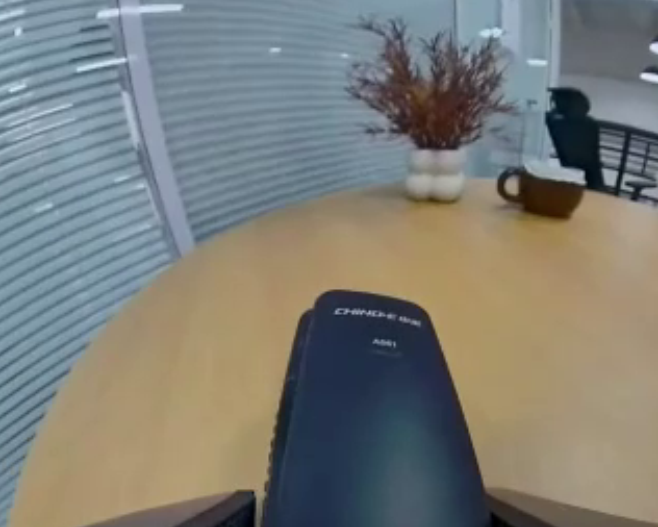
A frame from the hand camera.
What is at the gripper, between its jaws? a dark device with white lettering
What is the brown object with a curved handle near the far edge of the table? a cup
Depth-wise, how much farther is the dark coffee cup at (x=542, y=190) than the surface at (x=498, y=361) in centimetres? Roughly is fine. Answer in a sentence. The gap is 23 centimetres.
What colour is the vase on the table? The vase is white.
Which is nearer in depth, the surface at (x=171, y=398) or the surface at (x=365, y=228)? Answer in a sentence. The surface at (x=171, y=398) is nearer the lens.
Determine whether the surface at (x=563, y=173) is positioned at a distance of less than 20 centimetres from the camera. Nope.
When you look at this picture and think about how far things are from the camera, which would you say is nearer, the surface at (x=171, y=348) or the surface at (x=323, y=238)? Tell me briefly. The surface at (x=171, y=348).
